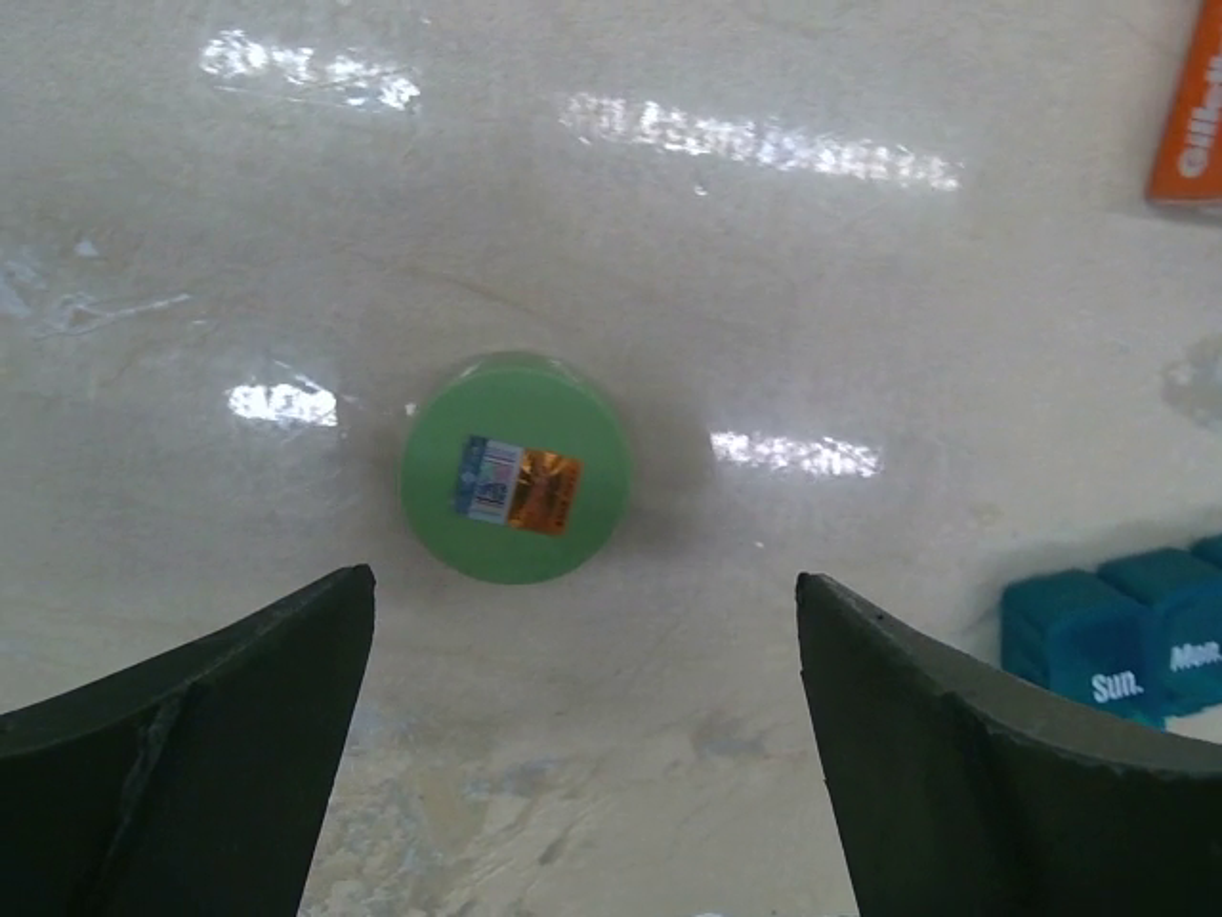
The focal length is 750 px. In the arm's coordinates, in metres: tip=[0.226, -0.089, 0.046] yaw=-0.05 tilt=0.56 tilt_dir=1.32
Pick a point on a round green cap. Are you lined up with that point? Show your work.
Round green cap: at (516, 469)
Spot straight below the gripper: (574, 549)
Gap right in the picture ≈ -0.012 m
Gap up in the picture ≈ 0.019 m
Picture right, in the arm's axes = (cos(yaw), sin(yaw)) = (cos(-0.05), sin(-0.05)) = (0.999, -0.050)
Picture up, in the arm's axes = (-sin(yaw), cos(yaw)) = (0.050, 0.999)
Move = gap right × picture right + gap up × picture up = -0.012 × (0.999, -0.050) + 0.019 × (0.050, 0.999) = (-0.011, 0.020) m
Goal = tip + move = (0.226, -0.089) + (-0.011, 0.020) = (0.215, -0.069) m
Length of the move = √((-0.011)² + 0.020²) = 0.023 m
Lined up (within 0.02 m)? 0.023 ≥ 0.02, so no
